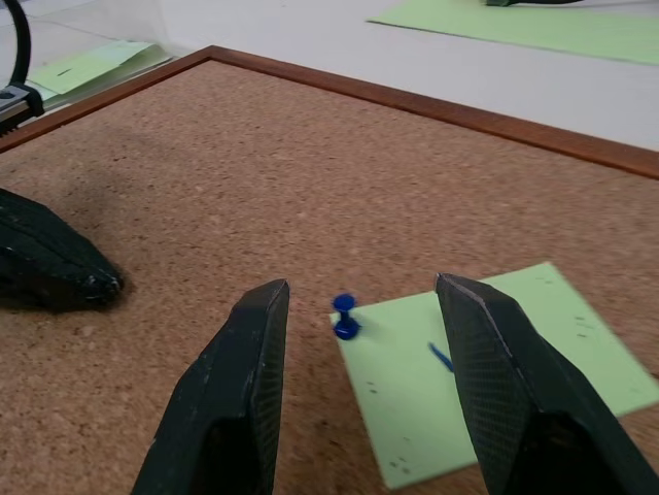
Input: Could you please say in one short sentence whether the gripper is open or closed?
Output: The gripper is open, with a gap between its two dark fingers.
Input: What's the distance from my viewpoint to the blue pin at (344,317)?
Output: 0.115 meters
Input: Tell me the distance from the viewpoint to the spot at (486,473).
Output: 0.082 meters
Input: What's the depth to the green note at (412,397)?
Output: 0.105 meters
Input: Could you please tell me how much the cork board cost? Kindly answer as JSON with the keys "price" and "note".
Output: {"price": null, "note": "The price can't be told from the photo."}
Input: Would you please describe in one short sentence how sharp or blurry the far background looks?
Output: The far background looks slightly soft and blurry.
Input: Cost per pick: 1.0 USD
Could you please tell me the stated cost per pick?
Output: 1.0 USD
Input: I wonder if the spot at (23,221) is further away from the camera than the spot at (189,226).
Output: No
